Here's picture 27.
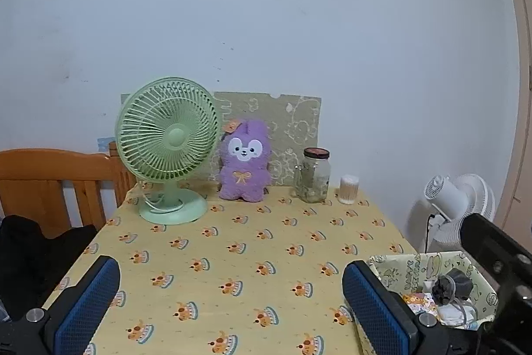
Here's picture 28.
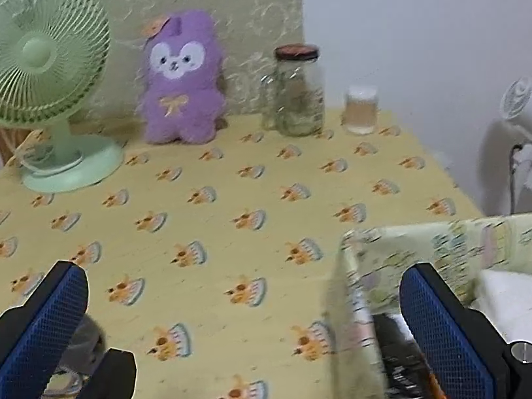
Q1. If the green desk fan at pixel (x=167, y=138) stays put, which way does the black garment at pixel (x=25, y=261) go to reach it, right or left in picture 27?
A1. Right.

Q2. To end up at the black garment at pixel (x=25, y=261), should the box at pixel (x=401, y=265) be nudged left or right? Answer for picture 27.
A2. Left.

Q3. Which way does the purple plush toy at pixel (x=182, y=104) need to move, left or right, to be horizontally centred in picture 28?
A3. Right.

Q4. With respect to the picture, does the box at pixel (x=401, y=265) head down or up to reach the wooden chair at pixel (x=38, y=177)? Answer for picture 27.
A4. Up.

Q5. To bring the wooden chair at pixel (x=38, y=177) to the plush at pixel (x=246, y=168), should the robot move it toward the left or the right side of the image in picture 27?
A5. Right.

